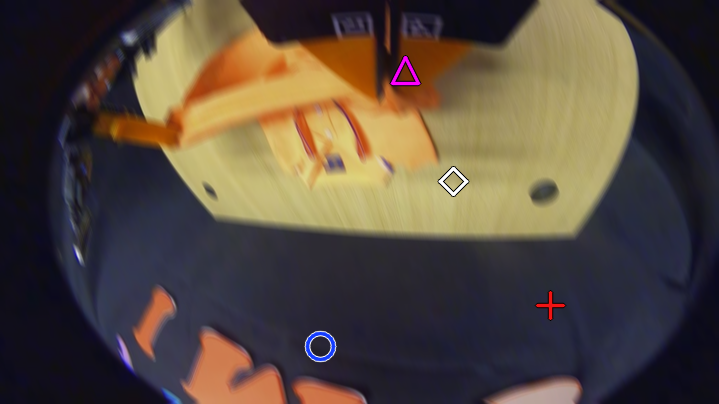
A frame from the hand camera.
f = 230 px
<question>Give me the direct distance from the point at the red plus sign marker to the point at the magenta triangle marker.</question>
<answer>466 millimetres</answer>
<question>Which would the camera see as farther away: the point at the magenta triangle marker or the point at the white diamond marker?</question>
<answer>the point at the white diamond marker</answer>
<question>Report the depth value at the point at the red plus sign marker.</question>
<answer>256 millimetres</answer>
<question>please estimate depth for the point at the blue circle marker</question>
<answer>313 millimetres</answer>
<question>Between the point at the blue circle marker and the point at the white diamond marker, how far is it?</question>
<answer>403 millimetres</answer>
